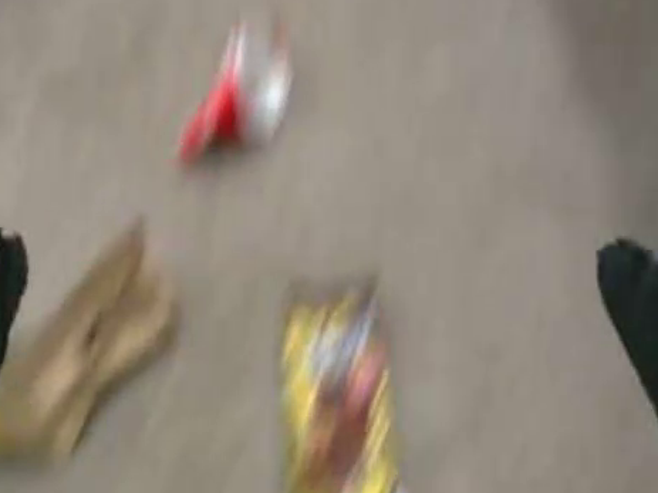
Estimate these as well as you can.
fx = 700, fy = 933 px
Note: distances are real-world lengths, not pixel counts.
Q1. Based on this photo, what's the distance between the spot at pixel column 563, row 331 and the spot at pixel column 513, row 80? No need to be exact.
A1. approximately 27 centimetres

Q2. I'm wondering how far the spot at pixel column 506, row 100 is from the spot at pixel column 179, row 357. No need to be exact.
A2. approximately 39 centimetres

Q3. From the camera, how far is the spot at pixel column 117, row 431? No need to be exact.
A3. approximately 54 centimetres

